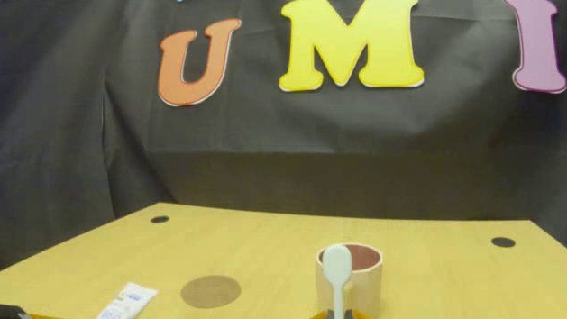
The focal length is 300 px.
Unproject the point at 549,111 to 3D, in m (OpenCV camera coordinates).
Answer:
(0.591, -0.153, 0.441)

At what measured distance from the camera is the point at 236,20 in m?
0.769

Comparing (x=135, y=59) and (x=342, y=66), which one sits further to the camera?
(x=135, y=59)

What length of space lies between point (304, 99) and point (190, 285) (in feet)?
1.740

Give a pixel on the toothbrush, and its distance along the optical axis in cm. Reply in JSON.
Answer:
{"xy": [336, 280], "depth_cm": 12.6}

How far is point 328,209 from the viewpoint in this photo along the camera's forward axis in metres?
0.712

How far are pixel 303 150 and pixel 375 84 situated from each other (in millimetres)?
252

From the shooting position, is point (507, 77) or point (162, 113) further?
point (162, 113)

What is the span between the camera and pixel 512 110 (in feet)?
1.605

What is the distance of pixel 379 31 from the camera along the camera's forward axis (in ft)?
2.053

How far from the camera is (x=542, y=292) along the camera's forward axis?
0.816 ft

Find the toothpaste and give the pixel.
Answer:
(121, 310)

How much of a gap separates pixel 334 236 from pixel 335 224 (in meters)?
0.074

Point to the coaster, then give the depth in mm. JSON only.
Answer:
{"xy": [210, 291], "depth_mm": 384}

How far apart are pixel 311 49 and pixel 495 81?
18.12 inches

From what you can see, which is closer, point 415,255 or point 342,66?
point 415,255

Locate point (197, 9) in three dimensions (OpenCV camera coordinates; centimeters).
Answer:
(-32.3, -57.8, 82.7)

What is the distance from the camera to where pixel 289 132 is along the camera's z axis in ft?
2.340

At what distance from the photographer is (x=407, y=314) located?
0.292 meters

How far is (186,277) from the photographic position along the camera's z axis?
42.5 cm
